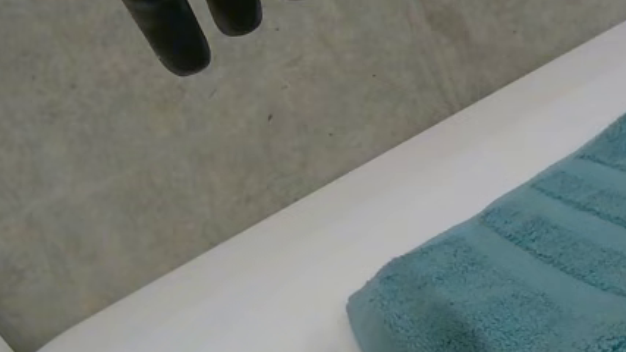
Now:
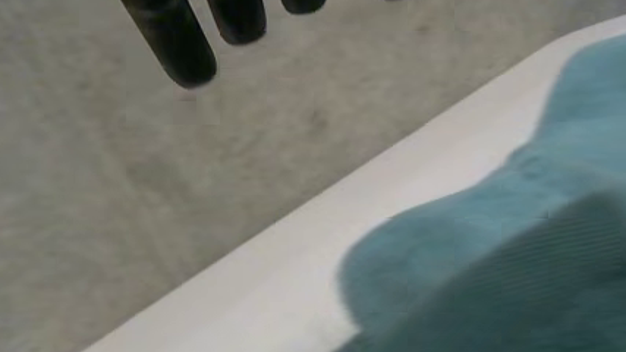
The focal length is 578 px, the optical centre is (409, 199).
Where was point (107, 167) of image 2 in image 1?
[415, 13]
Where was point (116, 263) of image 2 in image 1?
[414, 89]
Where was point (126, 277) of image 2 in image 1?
[420, 101]
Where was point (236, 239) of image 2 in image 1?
[500, 82]
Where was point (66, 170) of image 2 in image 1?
[388, 13]
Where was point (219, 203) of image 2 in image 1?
[490, 50]
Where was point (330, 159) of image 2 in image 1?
[582, 21]
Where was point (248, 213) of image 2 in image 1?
[511, 61]
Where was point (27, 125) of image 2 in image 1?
out of view
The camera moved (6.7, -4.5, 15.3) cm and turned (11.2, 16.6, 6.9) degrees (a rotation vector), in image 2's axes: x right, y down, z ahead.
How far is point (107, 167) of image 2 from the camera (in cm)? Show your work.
Same point in image 1: (415, 13)
Lens distortion: small
Corrected for the turn = (415, 13) rotated by (-11.2, -16.6, -6.9) degrees = (230, 138)
Parallax in x = 230 − 107 = 123 px
Pixels from centre = 230 − 409 = -179 px
Depth = (focal length × move right − pixels from centre × move ahead) / parallax = (578 × 6.7 − (-179) × 15.3) / 123 = (3872.6 − (-2738.7)) / 123 = 6611.3 / 123 = 53.8 cm
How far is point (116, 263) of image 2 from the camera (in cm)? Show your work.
Same point in image 1: (414, 89)
Lens distortion: small
Corrected for the turn = (414, 89) rotated by (-11.2, -16.6, -6.9) degrees = (237, 212)
Parallax in x = 237 − 116 = 121 px
Pixels from centre = 237 − 409 = -172 px
Depth = (focal length × move right − pixels from centre × move ahead) / parallax = (578 × 6.7 − (-172) × 15.3) / 121 = (3872.6 − (-2631.6)) / 121 = 6504.2 / 121 = 53.8 cm
